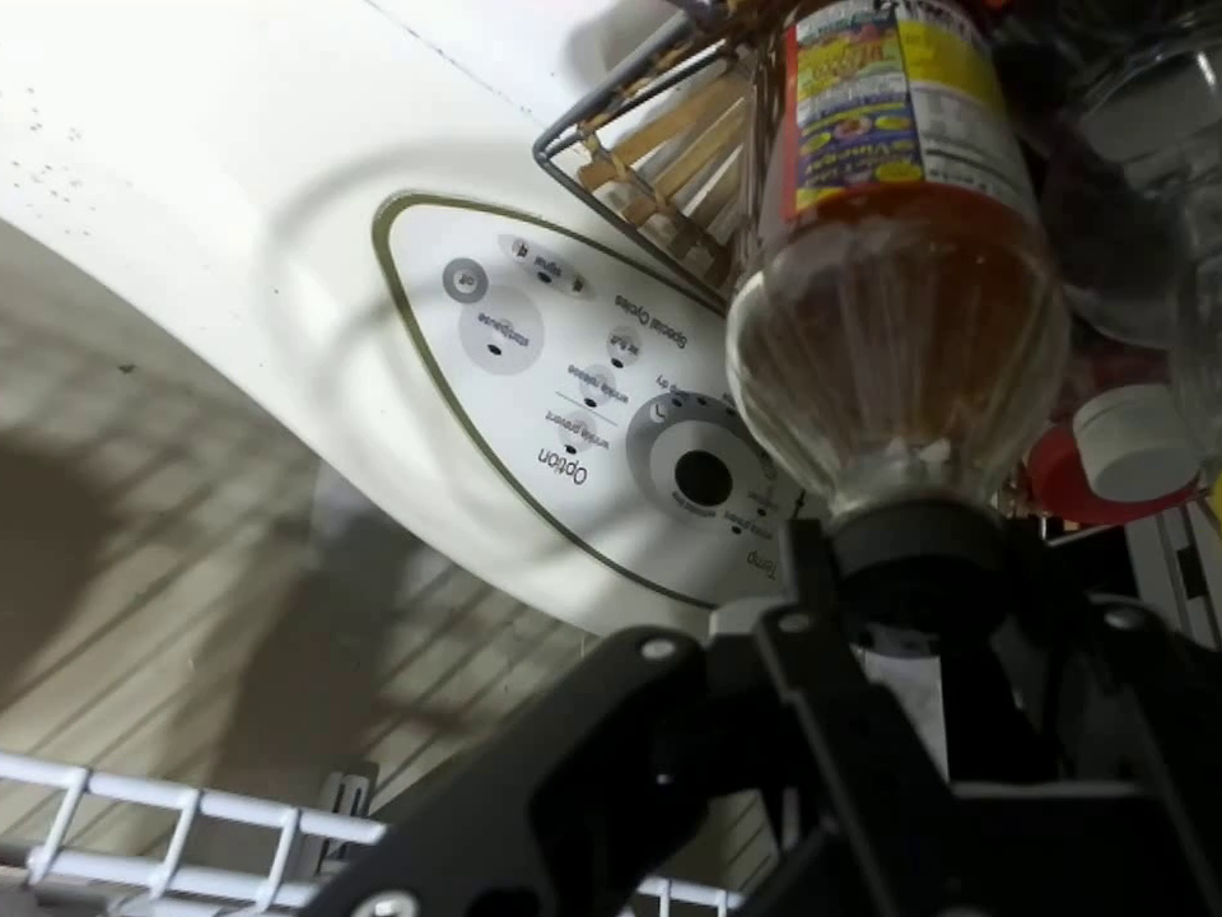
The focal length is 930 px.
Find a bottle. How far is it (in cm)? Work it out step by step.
Location: (898, 313)
Endpoints: (742, 257), (1049, 257)
Size in pixels = 1049 - 742 = 307 px
Real size ≈ 6.5 cm
Depth = focal length * real size / size in pixels = 930 * 6.5 / 307 = 19.7 cm
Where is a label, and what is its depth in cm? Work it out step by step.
Location: (898, 116)
Endpoints: (789, 110), (1004, 109)
Size in pixels = sqrt((1004 - 789)^2 + (110 - 109)^2) = 215 px
Real size ≈ 5.2 cm
Depth = focal length * real size / size in pixels = 930 * 5.2 / 215 = 22.5 cm
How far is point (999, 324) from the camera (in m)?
0.18
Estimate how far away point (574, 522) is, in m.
0.42
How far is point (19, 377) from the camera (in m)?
0.56
